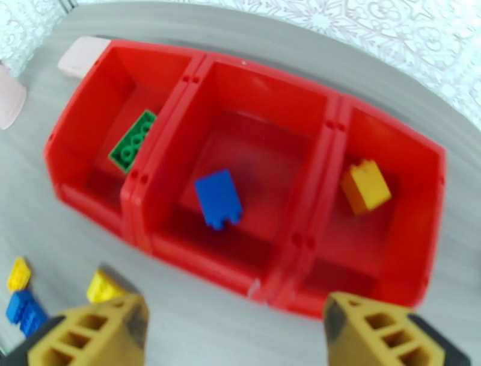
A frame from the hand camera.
<question>In this wrist-cam shot, is the blue brick at 217,196 on the left or the right side of the fingers?</question>
<answer>Confirmed: left.</answer>
<question>Along the approach axis only, how far from the fingertips to the blue brick at 217,196, in centimetres?</question>
<answer>The blue brick at 217,196 is 12.5 centimetres ahead.</answer>
<question>Which way is the small green square plastic brick at 122,155, left or right of the gripper jaws?</question>
<answer>I'm going with left.</answer>
<question>Let me know the depth of the small green square plastic brick at 122,155. Use centimetres.</question>
<answer>Maybe 23.5 centimetres.</answer>
<question>What's the z-distance of the yellow brick at 364,187 from the camera, in centimetres?</question>
<answer>20.8 centimetres or so.</answer>
